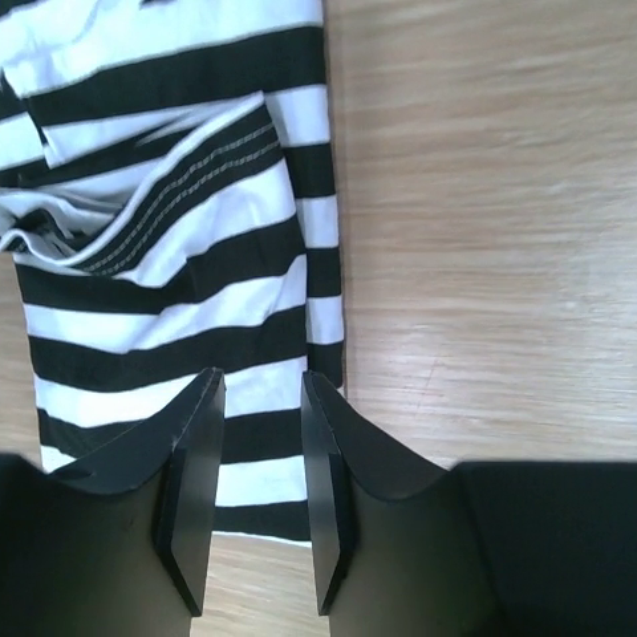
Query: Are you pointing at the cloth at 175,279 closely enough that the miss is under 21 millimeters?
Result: no
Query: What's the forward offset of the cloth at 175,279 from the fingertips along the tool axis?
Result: approx. 6.4 centimeters
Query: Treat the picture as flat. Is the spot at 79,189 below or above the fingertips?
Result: above
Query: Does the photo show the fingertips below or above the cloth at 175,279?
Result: below
